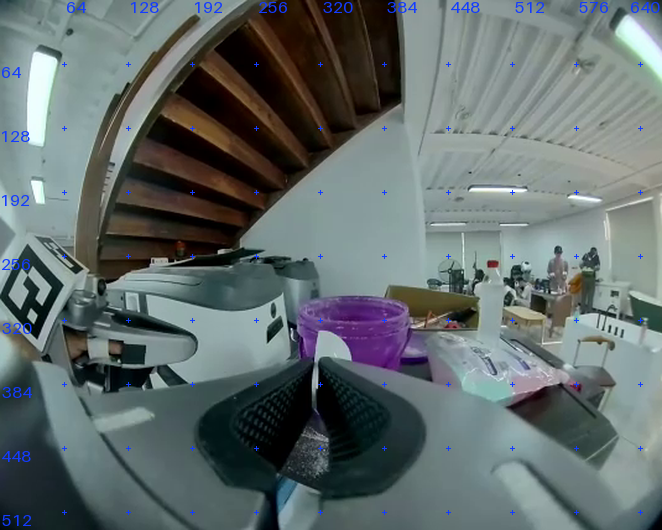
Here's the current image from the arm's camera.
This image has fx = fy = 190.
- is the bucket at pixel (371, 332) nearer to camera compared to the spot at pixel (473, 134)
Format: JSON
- {"value": true}
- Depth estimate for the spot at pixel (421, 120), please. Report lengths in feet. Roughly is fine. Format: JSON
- {"value_ft": 5}
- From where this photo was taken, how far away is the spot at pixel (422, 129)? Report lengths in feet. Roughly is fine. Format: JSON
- {"value_ft": 5}
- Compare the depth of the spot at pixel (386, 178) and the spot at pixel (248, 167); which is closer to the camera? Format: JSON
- {"value": "spot at pixel (248, 167)"}
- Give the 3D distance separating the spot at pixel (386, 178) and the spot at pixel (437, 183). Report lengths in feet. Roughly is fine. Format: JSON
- {"value_ft": 8}
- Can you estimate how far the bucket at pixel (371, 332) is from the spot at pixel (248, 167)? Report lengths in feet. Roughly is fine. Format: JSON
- {"value_ft": 5}
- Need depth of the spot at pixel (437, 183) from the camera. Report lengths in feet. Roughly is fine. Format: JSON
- {"value_ft": 11}
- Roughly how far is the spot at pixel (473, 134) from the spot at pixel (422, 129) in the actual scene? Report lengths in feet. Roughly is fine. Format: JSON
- {"value_ft": 3}
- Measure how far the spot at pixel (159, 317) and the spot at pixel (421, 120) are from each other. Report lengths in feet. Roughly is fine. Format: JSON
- {"value_ft": 7}
